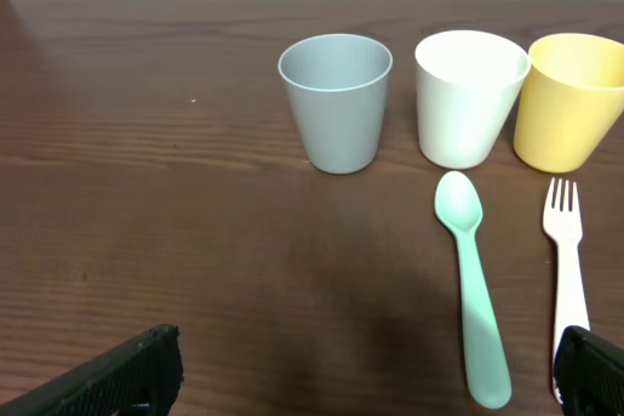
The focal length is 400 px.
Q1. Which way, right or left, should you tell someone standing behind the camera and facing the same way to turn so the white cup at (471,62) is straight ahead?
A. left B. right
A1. B.

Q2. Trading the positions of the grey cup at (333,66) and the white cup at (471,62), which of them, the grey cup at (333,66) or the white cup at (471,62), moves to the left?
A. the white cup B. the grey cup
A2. A.

